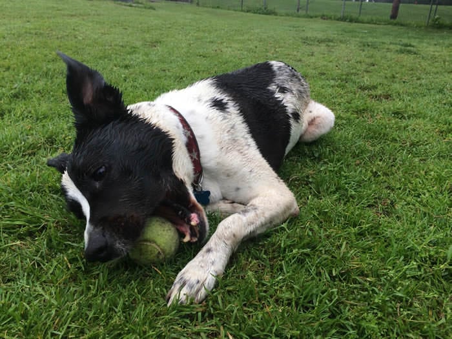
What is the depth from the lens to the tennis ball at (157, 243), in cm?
51.4
